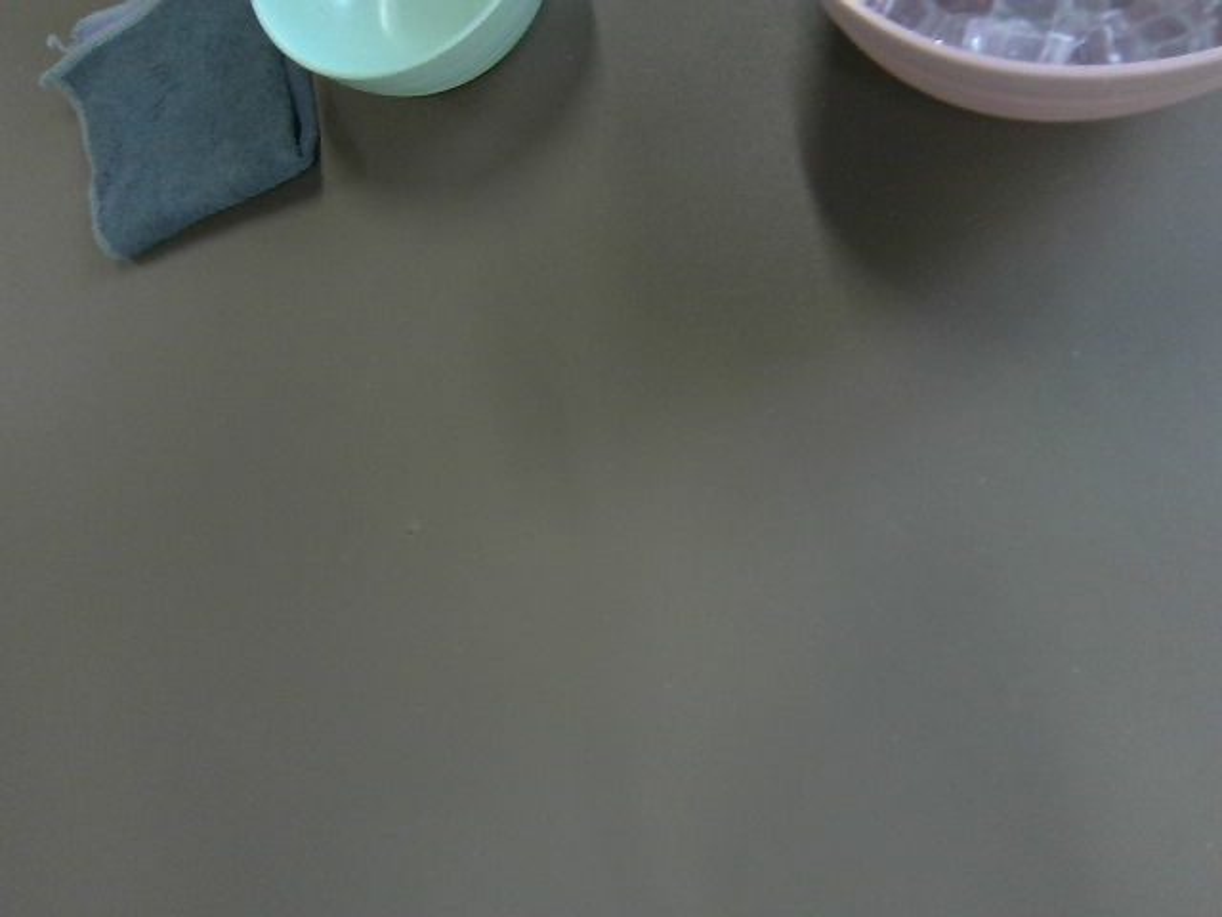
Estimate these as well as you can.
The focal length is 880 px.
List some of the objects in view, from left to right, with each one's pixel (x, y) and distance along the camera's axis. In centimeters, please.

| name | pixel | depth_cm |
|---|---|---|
| dark blue cloth | [186, 109] | 41.9 |
| pink bowl | [1049, 92] | 23.6 |

